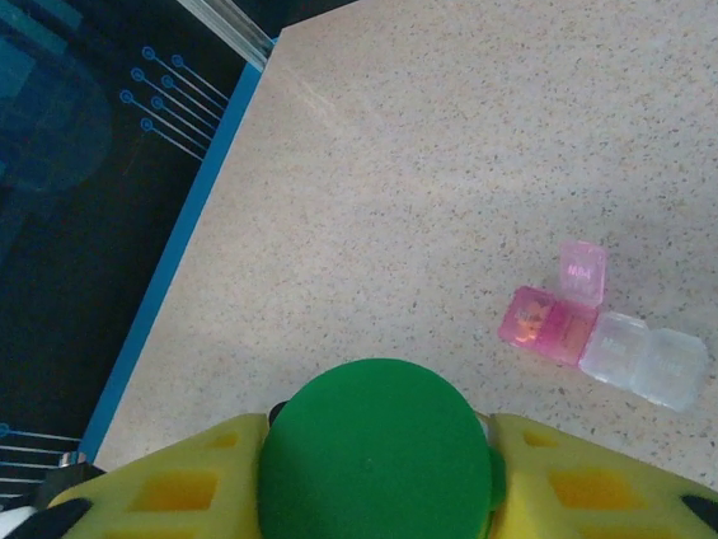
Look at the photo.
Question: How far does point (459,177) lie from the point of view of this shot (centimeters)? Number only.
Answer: 43.1

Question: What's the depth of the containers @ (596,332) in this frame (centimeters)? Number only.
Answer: 28.9

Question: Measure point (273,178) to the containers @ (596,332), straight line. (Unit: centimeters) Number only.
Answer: 43.1

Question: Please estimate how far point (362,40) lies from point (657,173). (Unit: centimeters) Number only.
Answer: 41.3

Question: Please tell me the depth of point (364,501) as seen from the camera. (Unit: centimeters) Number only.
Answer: 7.6

